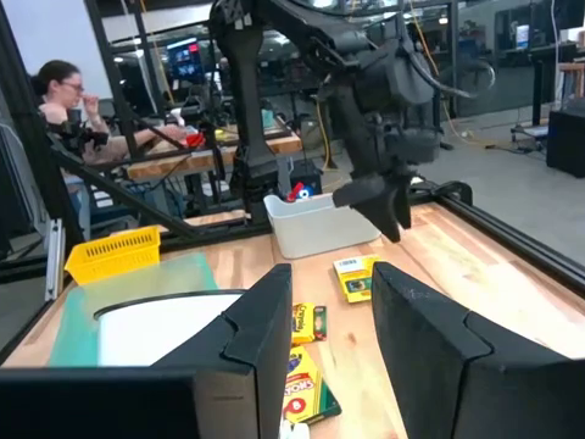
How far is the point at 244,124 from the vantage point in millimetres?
726

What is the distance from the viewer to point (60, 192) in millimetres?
722

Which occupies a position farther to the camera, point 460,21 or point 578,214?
point 460,21

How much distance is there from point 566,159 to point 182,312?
3.712 metres

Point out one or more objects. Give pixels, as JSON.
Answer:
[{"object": "person", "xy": [66, 92]}]

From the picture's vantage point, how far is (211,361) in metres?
0.059

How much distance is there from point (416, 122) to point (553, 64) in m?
4.056

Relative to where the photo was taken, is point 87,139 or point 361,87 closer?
point 361,87

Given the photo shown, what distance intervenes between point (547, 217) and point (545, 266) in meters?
2.359

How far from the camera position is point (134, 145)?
185.2cm

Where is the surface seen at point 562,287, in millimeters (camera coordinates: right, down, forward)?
(336, 84, 483)

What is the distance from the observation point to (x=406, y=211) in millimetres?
540

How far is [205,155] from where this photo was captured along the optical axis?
5.628 ft

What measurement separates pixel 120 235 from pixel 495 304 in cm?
62.7

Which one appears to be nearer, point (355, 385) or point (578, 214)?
point (355, 385)

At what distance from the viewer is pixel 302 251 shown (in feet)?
2.163

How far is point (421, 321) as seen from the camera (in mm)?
74

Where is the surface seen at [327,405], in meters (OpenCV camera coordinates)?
(0.032, 0.170, 0.363)
